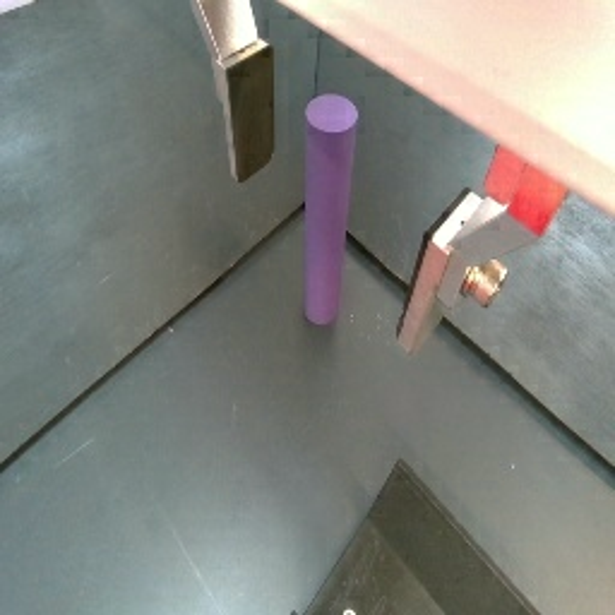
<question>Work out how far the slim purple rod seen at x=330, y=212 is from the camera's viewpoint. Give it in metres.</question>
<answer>Roughly 0.26 metres from the viewpoint.</answer>
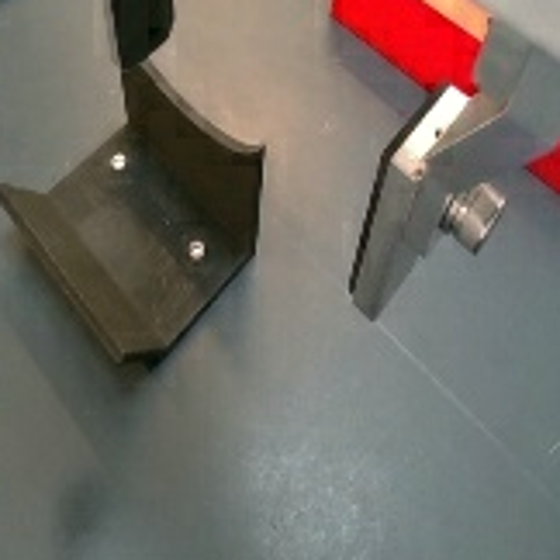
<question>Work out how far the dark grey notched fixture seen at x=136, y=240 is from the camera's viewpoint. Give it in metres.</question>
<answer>Roughly 0.33 metres from the viewpoint.</answer>
